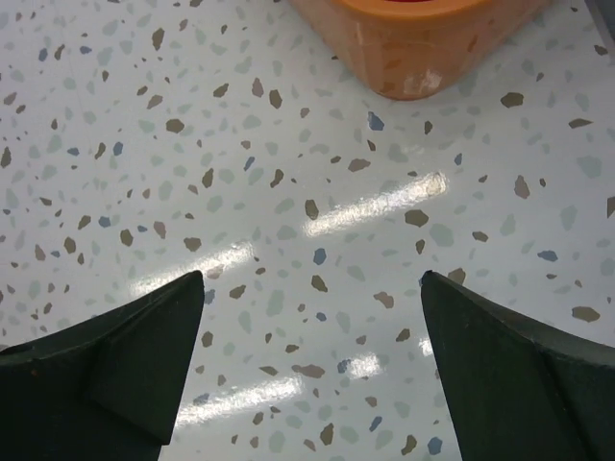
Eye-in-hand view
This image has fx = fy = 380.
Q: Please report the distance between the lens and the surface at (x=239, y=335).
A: 370 mm
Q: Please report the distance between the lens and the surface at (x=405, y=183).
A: 350 mm
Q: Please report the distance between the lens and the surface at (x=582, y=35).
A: 330 mm
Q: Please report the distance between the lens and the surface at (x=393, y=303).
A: 345 mm
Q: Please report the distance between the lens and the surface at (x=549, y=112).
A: 331 mm
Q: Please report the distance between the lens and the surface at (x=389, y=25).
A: 203 mm
